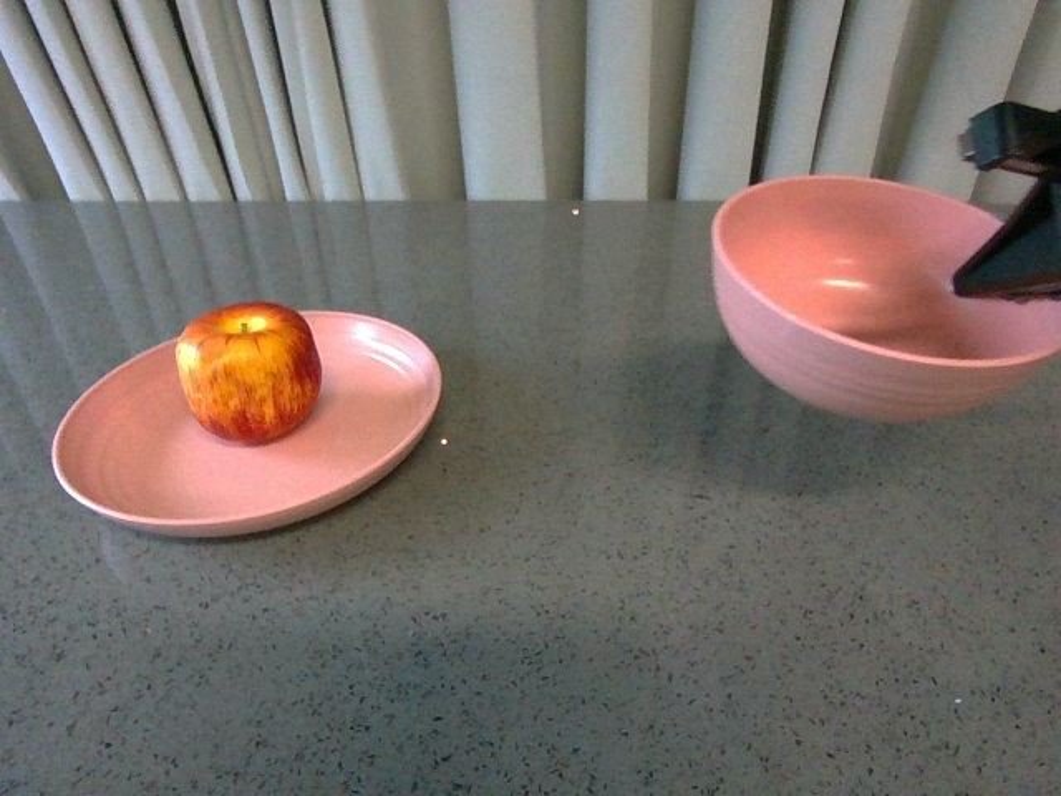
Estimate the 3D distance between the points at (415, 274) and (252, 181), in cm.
27.4
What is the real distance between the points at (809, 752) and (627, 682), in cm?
6.5
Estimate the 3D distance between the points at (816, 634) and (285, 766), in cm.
20.4
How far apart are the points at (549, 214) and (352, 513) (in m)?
0.457
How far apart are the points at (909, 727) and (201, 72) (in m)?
0.755
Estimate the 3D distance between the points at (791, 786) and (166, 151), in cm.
77.5
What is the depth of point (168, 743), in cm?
22.5
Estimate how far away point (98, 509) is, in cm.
28.6
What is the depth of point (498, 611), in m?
0.269
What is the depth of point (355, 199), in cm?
69.7
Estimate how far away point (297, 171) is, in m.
0.687
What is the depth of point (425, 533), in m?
0.305
